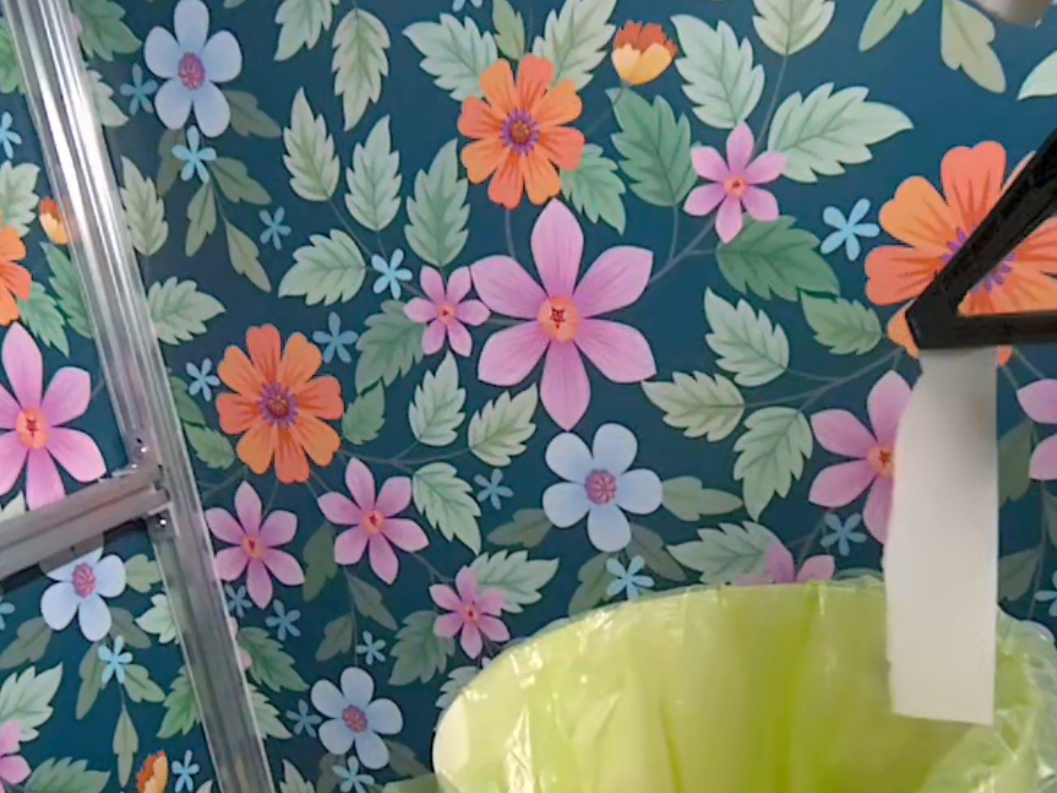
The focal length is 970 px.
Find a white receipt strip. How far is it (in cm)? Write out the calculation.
Pixel: (944, 539)
Edge pixels: (938, 720), (944, 351)
Size in the image = √((944 − 938)² + (720 − 351)²) = 369 px
Real size ≈ 13.2 cm
Depth = focal length × real size / size in the image = 970 × 13.2 / 369 = 34.7 cm
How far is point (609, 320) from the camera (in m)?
0.672
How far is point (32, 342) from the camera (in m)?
0.740
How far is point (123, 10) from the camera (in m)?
0.752
